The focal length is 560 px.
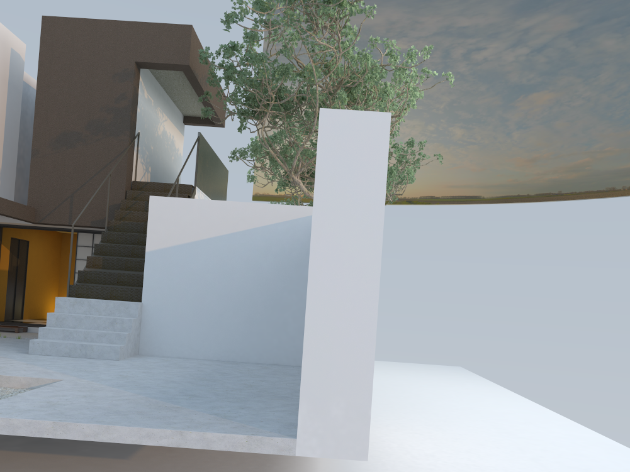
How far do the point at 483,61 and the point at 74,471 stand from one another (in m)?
19.7

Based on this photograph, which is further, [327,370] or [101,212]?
[101,212]

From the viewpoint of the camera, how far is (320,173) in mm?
3821

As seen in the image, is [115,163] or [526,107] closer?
[115,163]

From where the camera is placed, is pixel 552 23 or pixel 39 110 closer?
pixel 39 110

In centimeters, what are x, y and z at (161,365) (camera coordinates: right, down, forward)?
(-189, 160, 673)

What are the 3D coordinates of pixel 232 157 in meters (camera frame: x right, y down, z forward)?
(-1.57, -1.48, 10.75)

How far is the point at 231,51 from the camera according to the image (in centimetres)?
959

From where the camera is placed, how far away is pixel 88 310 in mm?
7587

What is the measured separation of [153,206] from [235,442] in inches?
195

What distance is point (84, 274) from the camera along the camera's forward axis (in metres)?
8.23

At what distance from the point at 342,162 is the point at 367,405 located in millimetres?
1647

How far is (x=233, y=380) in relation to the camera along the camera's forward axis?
234 inches

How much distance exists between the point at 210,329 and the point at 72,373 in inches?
90.1

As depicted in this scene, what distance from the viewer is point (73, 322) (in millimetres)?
7374

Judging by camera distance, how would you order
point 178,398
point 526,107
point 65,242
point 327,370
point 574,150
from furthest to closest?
point 526,107
point 574,150
point 65,242
point 178,398
point 327,370

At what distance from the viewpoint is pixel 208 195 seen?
1172 centimetres

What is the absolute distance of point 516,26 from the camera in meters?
20.2

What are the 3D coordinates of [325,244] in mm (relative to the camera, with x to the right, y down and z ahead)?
(72, 57, 3765)

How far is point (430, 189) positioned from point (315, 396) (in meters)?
18.0

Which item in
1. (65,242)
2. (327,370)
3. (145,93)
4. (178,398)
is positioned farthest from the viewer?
(65,242)

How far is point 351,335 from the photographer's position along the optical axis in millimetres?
3691

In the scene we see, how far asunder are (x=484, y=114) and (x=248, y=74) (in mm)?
13456
